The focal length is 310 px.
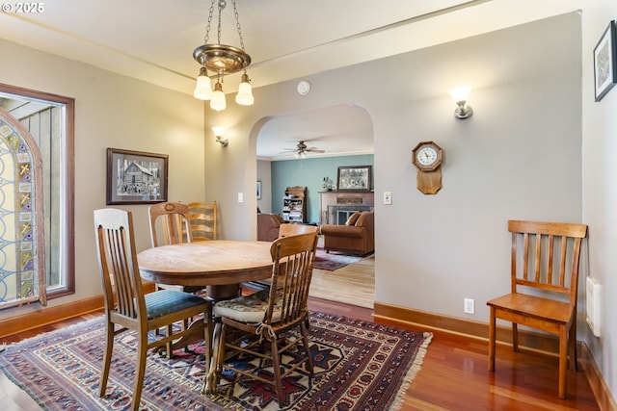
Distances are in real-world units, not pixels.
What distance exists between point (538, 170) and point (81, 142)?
4.05 m

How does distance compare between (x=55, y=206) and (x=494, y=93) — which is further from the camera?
(x=55, y=206)

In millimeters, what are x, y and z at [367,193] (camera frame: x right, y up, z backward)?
(1786, 349, -9195)

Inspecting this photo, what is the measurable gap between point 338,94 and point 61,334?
3.30 metres

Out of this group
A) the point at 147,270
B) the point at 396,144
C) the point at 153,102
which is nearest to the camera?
the point at 147,270

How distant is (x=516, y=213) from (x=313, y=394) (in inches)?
77.1

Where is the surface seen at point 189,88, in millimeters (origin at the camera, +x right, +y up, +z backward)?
(-1479, 1461, -3791)

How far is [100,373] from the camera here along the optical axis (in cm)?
198

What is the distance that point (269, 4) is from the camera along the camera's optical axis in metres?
2.14

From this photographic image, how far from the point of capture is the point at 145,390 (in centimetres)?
181

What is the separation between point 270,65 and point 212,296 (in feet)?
7.50

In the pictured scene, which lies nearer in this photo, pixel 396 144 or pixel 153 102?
pixel 396 144

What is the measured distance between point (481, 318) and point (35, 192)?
4.01 meters

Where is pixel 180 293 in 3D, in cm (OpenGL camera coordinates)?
(-85, -58, -203)

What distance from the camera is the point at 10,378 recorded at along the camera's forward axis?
6.36 ft

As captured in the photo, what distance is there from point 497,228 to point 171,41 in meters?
3.17

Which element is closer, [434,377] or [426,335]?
[434,377]

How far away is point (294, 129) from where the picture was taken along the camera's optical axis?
6.07 m

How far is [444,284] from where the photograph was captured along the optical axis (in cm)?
262

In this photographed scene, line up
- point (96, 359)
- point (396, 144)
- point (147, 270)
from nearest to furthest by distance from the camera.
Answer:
point (147, 270) < point (96, 359) < point (396, 144)

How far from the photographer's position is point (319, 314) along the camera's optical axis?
119 inches

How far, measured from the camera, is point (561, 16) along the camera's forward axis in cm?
216

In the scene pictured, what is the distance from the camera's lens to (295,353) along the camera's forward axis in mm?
2211
